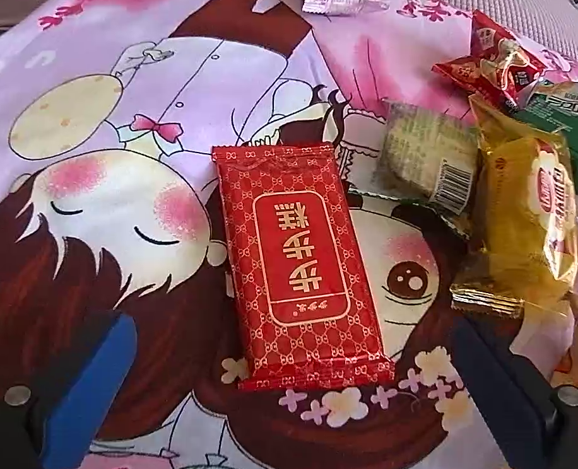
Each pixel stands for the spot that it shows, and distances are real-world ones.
Query: Now find how far the spot at (x=389, y=457) is from the spot at (x=111, y=340).
Result: 11.0 cm or so.
Query: If I'm looking through this camera, how far away is the spot at (x=375, y=216)?
Result: Looks like 18.3 cm.
Query: What's farther from the viewpoint: the spot at (x=111, y=340) or the spot at (x=389, y=457)?
Result: The spot at (x=389, y=457) is farther.
